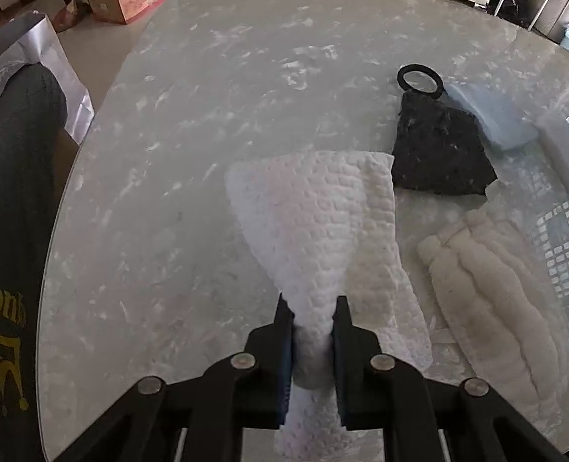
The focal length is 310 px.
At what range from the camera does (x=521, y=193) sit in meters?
0.19

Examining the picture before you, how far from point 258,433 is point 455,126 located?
0.25 m

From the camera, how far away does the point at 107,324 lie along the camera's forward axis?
0.524 ft

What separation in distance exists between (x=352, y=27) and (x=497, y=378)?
13.48 inches

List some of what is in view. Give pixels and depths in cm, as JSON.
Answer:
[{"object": "fluffy white ribbed mat", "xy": [492, 287], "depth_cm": 14.4}, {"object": "white bumpy-textured cloth", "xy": [322, 222], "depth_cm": 11.0}, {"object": "marble-patterned table", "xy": [217, 97], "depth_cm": 22.5}]

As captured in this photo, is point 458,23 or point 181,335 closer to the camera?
point 181,335

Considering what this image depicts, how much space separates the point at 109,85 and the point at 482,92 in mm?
1054

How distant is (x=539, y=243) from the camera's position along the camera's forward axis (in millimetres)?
177

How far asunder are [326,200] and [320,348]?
0.05 meters

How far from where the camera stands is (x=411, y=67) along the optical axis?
0.24m

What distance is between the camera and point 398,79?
0.23m

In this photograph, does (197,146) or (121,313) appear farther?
(197,146)

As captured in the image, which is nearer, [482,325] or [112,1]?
[482,325]

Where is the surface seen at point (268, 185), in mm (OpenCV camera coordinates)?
(-6, -17, 116)

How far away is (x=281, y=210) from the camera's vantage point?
0.367 feet

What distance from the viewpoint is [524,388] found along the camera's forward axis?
129mm

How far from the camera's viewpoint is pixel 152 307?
6.49 inches

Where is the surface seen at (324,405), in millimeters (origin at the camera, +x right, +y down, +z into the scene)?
(13, 64, 99)
